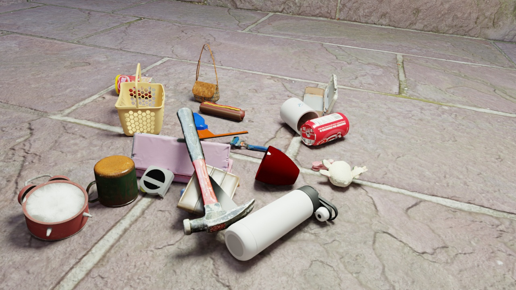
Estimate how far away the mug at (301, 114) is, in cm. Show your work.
Edges: (280, 108), (319, 116)
True size parallel to the image plane ~ 12.3 cm
Size in the image = sqrt((319 - 280)**2 + (116 - 108)**2) = 40 px
Focal length ~ 370 px
Depth = focal length * true size / size in the image = 370 * 12.3 / 40 = 113.8 cm
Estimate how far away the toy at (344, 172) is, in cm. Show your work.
Edges: (322, 160), (366, 171)
True size parallel to the image plane ~ 11.0 cm
Size in the image = sqrt((366 - 322)**2 + (171 - 160)**2) = 45 px
Depth = focal length * true size / size in the image = 370 * 11.0 / 45 = 90.4 cm
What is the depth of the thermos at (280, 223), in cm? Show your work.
Edges: (227, 248), (327, 200)
True size parallel to the image plane ~ 21.7 cm
Size in the image = sqrt((327 - 227)**2 + (248 - 200)**2) = 111 px
Depth = focal length * true size / size in the image = 370 * 21.7 / 111 = 72.3 cm
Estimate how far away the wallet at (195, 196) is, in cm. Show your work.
Edges: (220, 169), (198, 214)
True size parallel to the image plane ~ 10.4 cm
Size in the image = sqrt((220 - 198)**2 + (214 - 169)**2) = 50 px
Depth = focal length * true size / size in the image = 370 * 10.4 / 50 = 77.0 cm
